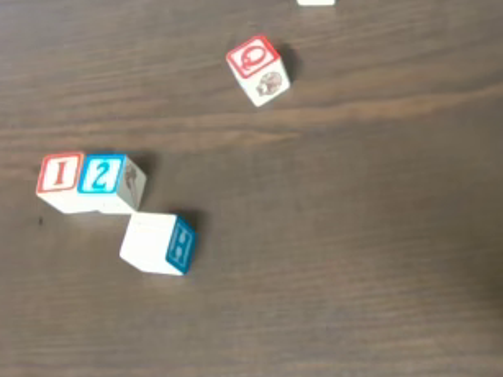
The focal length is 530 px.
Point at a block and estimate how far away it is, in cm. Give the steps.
Position in the image: (159, 238)
Edge pixels: (126, 233), (192, 252)
Span in the image = √((192 - 126)² + (252 - 233)²) = 69 px
Actual span ≈ 4.1 cm
Distance from the camera = focal length · actual span / span in the image = 530 · 4.1 / 69 = 31.5 cm
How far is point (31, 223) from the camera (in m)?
0.381
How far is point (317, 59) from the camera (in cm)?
38.8
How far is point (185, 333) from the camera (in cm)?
32.6
